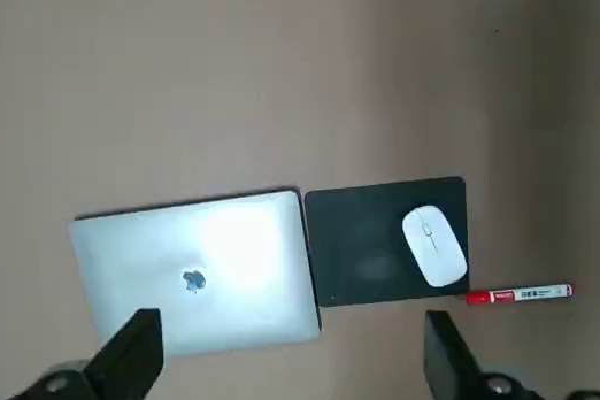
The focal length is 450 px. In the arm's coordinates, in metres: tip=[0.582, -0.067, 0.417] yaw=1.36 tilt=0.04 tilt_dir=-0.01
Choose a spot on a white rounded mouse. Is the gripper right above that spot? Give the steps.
White rounded mouse: pixel (427, 229)
Spot straight below the gripper: (316, 156)
Gap right in the image ≈ 0.138 m
Gap up in the image ≈ -0.091 m
Image right, in the arm's axes = (cos(yaw), sin(yaw)) = (cos(1.36), sin(1.36)) = (0.209, 0.978)
Image up, in the arm's axes = (-sin(yaw), cos(yaw)) = (-0.978, 0.209)
Move = gap right × image right + gap up × image up = 0.138 × (0.209, 0.978) + (-0.091) × (-0.978, 0.209) = (0.118, 0.116) m
Goal = tip + move = (0.582, -0.067) + (0.118, 0.116) = (0.700, 0.049) m
Distance to move = √(0.118² + 0.116²) = 0.165 m
Lined up (within 0.02 m)? 0.165 ≥ 0.02, so no
